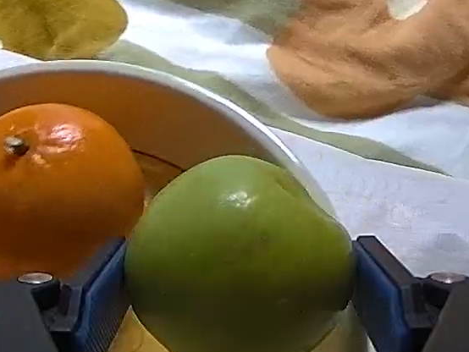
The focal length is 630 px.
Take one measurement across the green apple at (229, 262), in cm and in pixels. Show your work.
True size ≈ 4.6 cm
Opposite edges: (160, 193), (314, 346)
Size in the image = √((314 - 160)² + (346 - 193)²) = 217 px
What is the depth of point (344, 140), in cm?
45.8
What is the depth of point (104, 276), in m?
0.117
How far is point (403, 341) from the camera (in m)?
0.094
